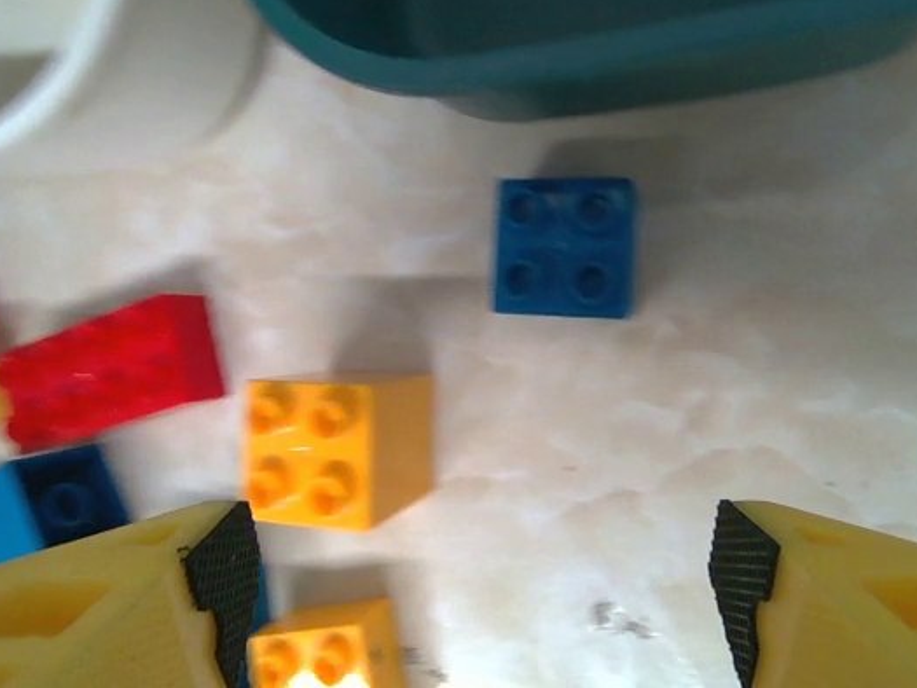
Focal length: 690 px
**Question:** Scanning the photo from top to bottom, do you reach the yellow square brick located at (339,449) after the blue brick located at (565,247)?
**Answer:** Yes.

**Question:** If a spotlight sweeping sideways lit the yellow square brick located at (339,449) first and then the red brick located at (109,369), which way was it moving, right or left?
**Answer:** Left.

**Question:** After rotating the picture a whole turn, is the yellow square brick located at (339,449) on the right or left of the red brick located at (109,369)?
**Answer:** Right.

